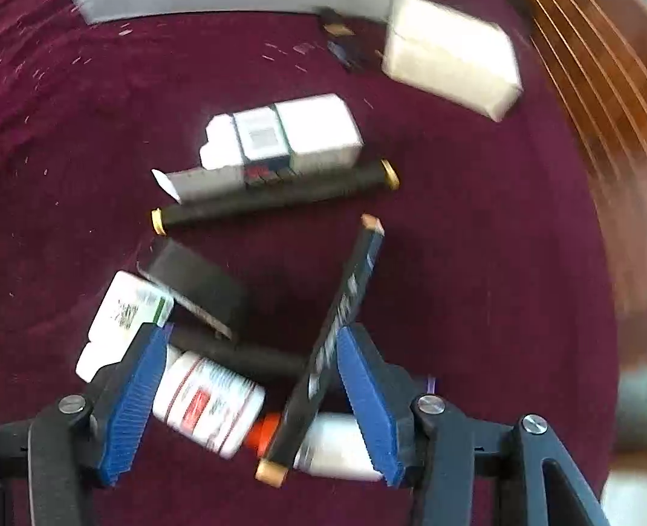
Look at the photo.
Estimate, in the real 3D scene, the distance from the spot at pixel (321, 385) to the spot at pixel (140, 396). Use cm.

approx. 9.3 centimetres

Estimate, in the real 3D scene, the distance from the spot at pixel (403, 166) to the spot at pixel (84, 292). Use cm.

approx. 23.2 centimetres

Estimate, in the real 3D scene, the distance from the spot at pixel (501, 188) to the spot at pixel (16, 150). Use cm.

approx. 39.2 centimetres

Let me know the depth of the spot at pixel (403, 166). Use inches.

approx. 10.1 inches

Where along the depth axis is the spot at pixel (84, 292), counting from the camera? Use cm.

approx. 19.8 centimetres

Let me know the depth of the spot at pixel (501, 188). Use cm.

approx. 26.4 centimetres

